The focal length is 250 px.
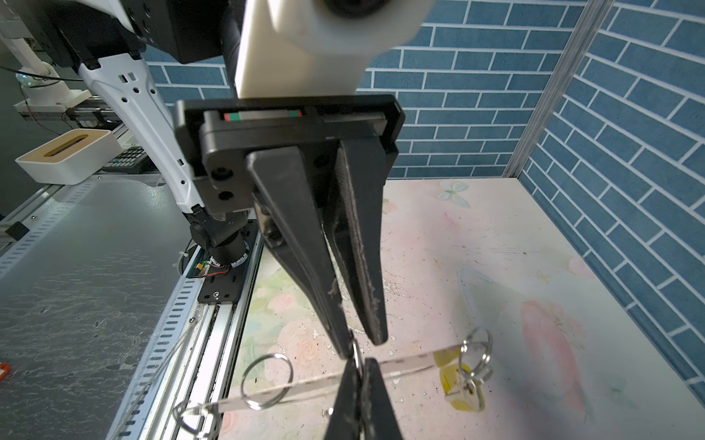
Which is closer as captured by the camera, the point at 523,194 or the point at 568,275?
the point at 568,275

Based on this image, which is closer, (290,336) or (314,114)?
(314,114)

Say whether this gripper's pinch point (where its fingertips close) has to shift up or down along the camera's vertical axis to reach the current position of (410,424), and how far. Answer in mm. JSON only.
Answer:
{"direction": "down", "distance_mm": 203}

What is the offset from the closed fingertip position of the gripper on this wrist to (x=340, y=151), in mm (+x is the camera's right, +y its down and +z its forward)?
(-6, -80, 7)

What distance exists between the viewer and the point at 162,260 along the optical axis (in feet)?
1.661

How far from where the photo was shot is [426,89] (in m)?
0.615

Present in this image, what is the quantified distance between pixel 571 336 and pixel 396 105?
533 mm

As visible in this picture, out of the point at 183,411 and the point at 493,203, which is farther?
the point at 493,203

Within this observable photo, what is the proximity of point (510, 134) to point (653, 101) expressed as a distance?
287 mm

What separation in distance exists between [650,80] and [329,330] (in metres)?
0.708

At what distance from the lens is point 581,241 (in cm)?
58.7

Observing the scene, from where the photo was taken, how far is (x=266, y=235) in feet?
0.363

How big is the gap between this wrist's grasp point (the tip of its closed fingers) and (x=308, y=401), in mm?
330

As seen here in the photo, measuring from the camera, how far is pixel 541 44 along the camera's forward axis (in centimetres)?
56.8

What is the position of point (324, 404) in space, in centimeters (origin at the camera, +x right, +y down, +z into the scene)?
(-4.9, 23.5, 35.7)

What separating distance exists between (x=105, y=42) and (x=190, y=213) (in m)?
0.212

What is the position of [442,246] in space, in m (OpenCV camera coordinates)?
(0.190, 0.034, 0.563)

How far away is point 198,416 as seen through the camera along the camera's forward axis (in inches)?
13.52

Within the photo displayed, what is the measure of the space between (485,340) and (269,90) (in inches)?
18.58

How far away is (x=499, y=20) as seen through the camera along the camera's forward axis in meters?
0.531

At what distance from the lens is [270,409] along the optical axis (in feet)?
1.152

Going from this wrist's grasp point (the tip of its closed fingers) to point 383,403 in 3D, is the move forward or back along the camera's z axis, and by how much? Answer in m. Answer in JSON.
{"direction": "back", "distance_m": 0.023}

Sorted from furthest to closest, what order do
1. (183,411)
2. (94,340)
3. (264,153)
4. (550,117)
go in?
1. (550,117)
2. (94,340)
3. (183,411)
4. (264,153)

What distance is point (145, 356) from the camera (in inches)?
15.30

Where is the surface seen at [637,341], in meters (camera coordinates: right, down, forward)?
(0.493, 0.183, 0.436)

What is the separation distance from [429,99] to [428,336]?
1.727 feet

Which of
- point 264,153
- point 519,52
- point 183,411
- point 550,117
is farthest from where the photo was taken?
point 550,117
